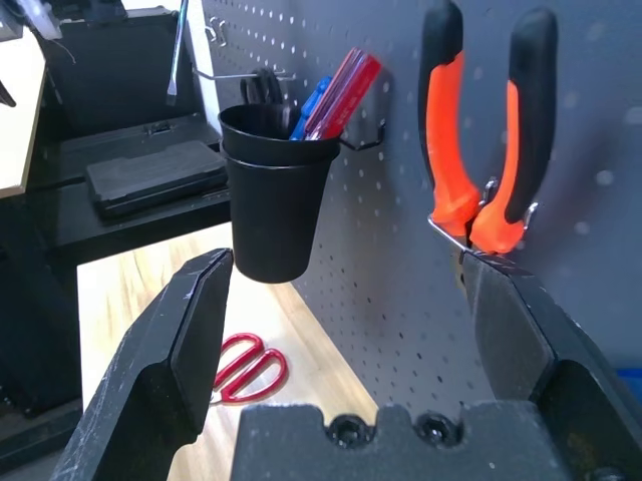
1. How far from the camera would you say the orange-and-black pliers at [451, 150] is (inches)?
7.0 inches
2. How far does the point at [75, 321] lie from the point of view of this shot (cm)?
78.3 centimetres
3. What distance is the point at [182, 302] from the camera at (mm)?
92 millimetres
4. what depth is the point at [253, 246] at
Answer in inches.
11.4 inches
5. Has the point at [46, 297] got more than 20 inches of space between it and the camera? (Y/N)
Y
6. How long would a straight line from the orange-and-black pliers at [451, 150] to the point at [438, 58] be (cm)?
4.3 centimetres
